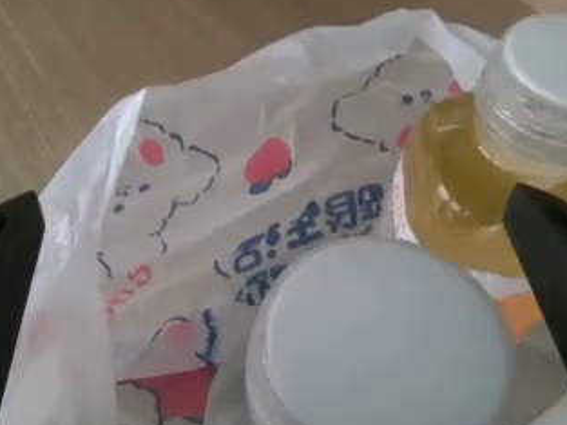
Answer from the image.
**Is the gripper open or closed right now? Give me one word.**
Open

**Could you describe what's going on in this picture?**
A white plastic bag printed with cartoon animals, red shapes and dark blue characters lies open on a brown surface. Inside it are a container with a pale round lid and a clear bottle of yellowish liquid with a whitish cap. Dark gripper fingers show at the left and right edges.

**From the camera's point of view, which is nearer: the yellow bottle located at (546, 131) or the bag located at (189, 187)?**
yellow bottle

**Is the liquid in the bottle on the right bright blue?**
No, it's yellowish.

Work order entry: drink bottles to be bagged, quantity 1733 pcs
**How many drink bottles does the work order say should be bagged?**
1733 pcs

